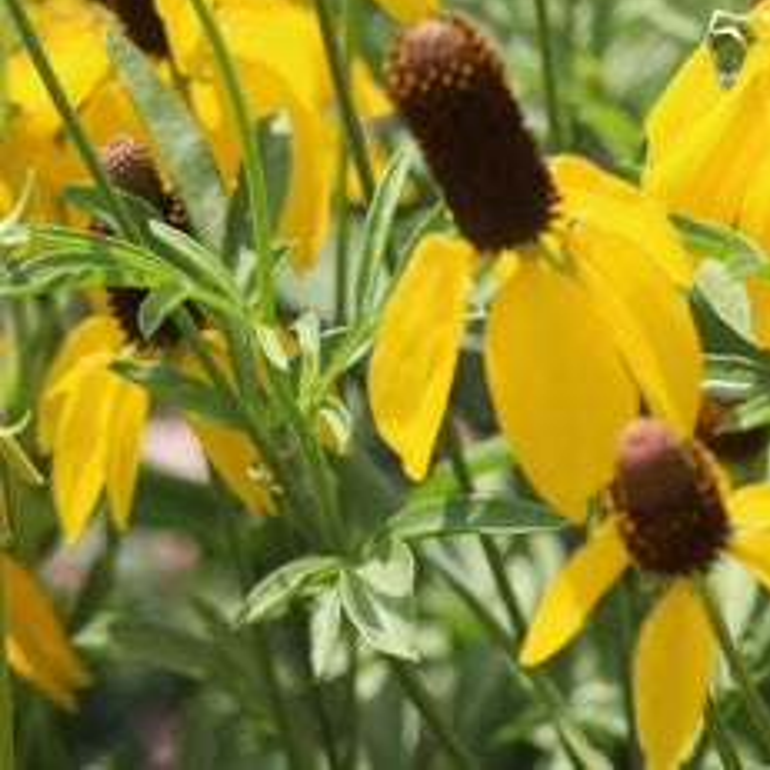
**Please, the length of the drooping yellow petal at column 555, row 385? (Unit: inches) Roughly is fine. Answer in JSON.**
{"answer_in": 1}

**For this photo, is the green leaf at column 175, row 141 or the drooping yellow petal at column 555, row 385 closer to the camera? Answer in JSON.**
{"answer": "drooping yellow petal"}

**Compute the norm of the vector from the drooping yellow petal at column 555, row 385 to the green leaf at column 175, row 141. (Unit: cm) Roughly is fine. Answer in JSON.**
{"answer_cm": 9}

